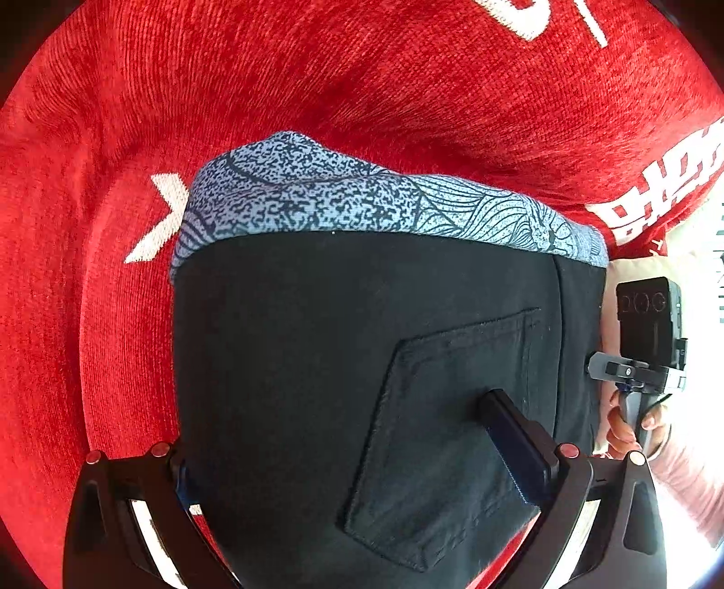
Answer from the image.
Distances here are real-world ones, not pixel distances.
Q1. So how far is point (182, 200) from point (345, 482)? Use a full sentence.
A1. The distance of point (182, 200) from point (345, 482) is about 13.7 cm.

Q2. Which lies at a shorter distance from the camera: point (554, 302) or point (448, 451)? Use a full sentence.
A2. Of point (448, 451) and point (554, 302), the one nearer the lens is point (448, 451).

Q3. Could you tell me how far apart point (448, 451) and point (137, 311) really are? Use a full sentence.
A3. Point (137, 311) lies at a distance from point (448, 451) of about 14.5 cm.

Q4. Estimate the distance from the camera to point (491, 425). Use a full sentence.
A4. Seen from the camera, point (491, 425) lies at a depth of 9.1 cm.

Q5. For this image, is point (137, 311) less than 21 cm away from the camera?
A5. yep

Q6. Depth of point (446, 461) from the viewer? Use a full sentence.
A6. Looking through the camera, point (446, 461) is about 8.7 cm away.

